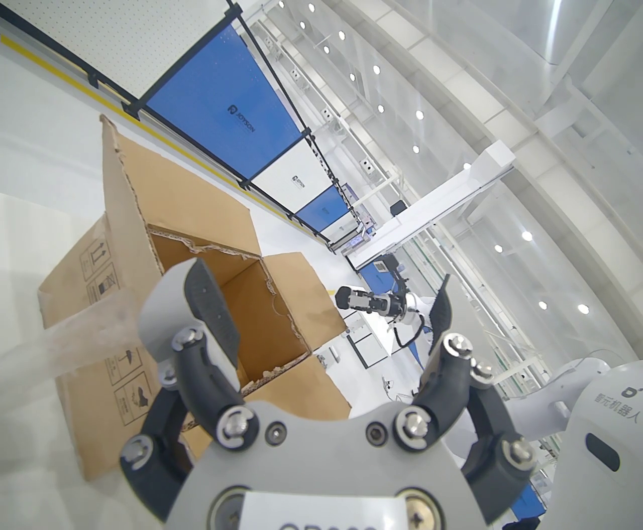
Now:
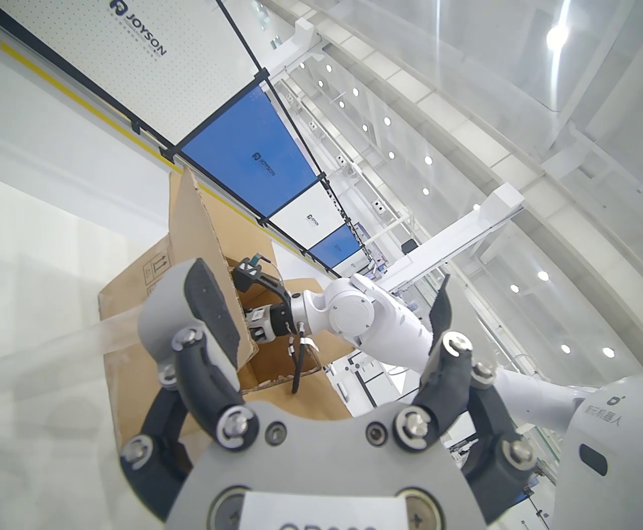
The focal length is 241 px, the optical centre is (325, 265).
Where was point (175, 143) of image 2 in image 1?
[138, 97]
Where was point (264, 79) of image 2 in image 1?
[237, 17]
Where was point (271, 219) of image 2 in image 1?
[254, 181]
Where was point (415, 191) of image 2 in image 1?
[405, 149]
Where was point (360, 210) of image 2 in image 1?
[348, 169]
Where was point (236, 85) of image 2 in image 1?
[205, 24]
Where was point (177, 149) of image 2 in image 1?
[141, 104]
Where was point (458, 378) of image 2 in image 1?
on the gripper
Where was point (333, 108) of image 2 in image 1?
[317, 54]
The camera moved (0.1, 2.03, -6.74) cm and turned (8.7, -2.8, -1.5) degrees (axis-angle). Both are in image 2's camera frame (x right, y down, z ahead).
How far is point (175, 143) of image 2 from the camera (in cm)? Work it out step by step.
Match in image 1: (138, 97)
Lens distortion: too large to triangulate
Estimated depth ≈ 202.1 cm
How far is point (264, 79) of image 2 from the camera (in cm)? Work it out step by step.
Match in image 1: (237, 17)
Lens distortion: too large to triangulate
Estimated depth ≈ 191.4 cm
